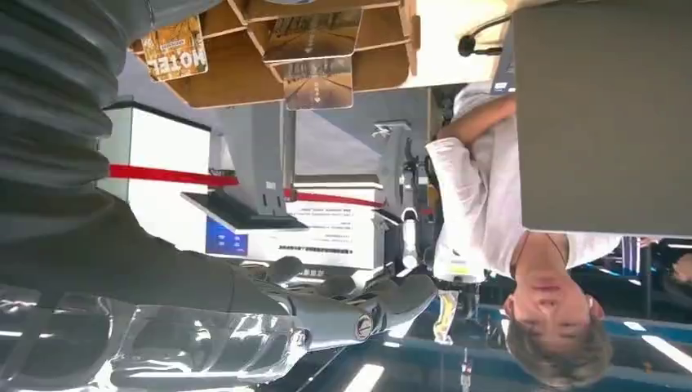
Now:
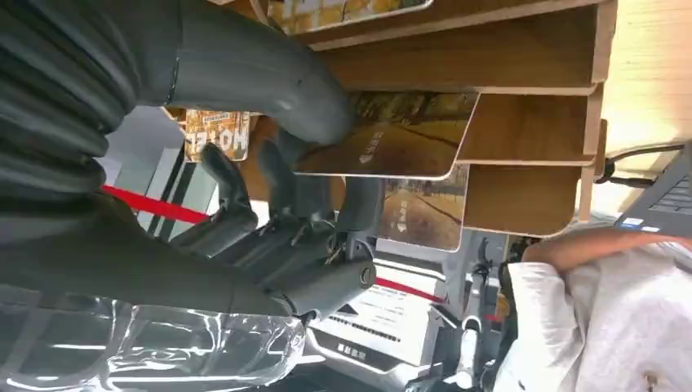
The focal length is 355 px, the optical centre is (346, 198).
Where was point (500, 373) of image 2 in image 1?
[438, 249]
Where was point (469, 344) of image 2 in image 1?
[410, 231]
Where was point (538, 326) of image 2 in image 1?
[452, 187]
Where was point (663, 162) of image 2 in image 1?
[504, 32]
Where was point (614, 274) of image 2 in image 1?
[503, 136]
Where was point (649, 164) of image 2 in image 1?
[498, 35]
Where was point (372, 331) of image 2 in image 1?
[325, 250]
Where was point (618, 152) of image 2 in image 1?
[474, 29]
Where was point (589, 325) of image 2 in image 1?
[490, 179]
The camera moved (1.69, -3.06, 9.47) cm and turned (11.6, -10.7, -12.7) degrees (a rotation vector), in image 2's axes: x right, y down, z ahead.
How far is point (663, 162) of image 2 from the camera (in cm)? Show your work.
Match in image 1: (504, 32)
Lens distortion: small
Corrected for the turn = (504, 32) rotated by (-11.6, 10.7, 12.7) degrees = (605, 146)
Parallax in x = 605 - 663 = -58 px
Pixels from centre = 605 - 346 = 259 px
Depth = (focal length × move right - pixels from centre × move ahead) / parallax = (355 × 1.69 - 259 × 9.47) / (-58) = (599.95 - 2452.73) / (-58) = -1852.78 / (-58) = 31.9 cm
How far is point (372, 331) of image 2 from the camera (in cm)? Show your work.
Match in image 1: (325, 250)
Lens distortion: small
Corrected for the turn = (325, 250) rotated by (-11.6, 10.7, 12.7) degrees = (372, 328)
Parallax in y = 328 - 331 = -3 px, too small to triangulate
Depth ≈ 618.0 cm
